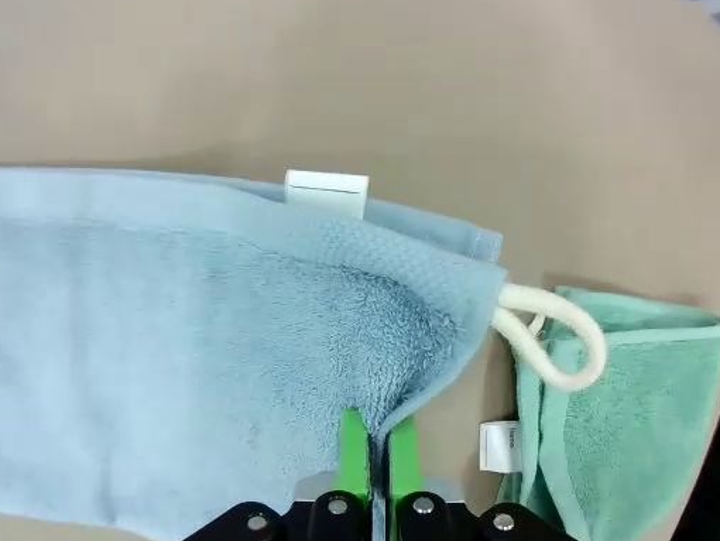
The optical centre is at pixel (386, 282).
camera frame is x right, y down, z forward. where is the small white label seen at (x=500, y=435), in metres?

(0.065, 0.088, 0.283)

